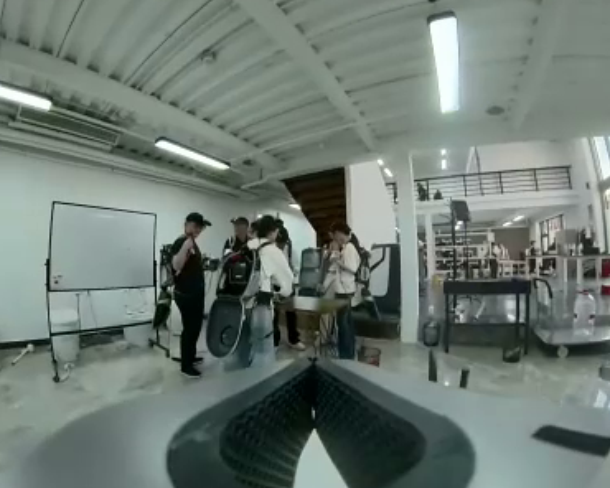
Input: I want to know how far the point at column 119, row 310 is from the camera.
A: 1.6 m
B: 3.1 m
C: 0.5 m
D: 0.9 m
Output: B: 3.1 m
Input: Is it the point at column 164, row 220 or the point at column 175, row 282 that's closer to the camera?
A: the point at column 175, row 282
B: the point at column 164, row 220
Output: A: the point at column 175, row 282
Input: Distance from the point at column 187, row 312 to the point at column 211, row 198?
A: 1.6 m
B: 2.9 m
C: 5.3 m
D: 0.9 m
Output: B: 2.9 m
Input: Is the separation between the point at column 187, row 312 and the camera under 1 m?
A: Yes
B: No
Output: B: No
